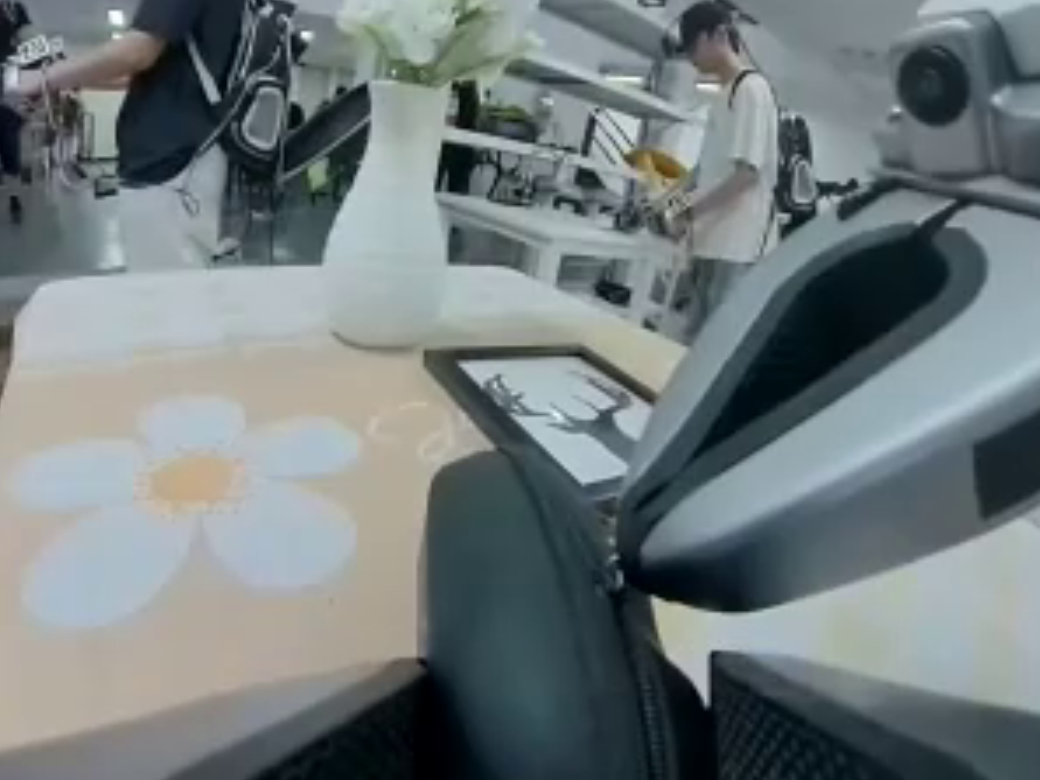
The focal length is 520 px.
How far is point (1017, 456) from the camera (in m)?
0.064
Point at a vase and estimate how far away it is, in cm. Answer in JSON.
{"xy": [383, 239], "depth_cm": 37.1}
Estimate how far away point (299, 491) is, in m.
0.237
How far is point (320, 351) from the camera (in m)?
0.381
